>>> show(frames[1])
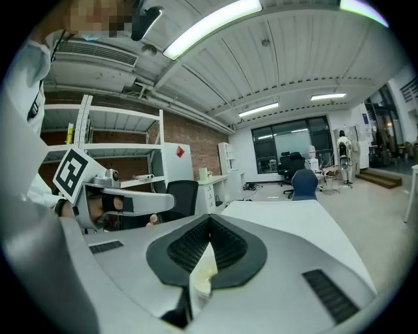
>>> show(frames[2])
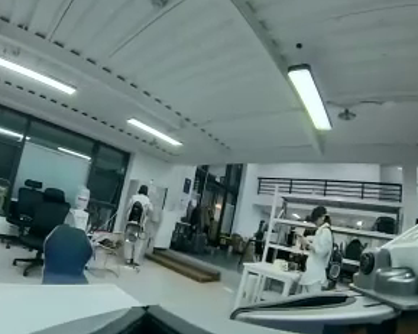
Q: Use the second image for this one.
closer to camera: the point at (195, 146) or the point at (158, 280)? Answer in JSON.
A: {"estimate": "point at (158, 280)"}
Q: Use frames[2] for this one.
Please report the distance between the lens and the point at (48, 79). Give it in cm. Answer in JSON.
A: {"estimate_cm": 230}
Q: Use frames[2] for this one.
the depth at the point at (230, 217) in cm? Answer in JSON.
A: {"estimate_cm": 561}
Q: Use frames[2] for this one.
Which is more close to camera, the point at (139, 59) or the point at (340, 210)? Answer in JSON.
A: {"estimate": "point at (139, 59)"}
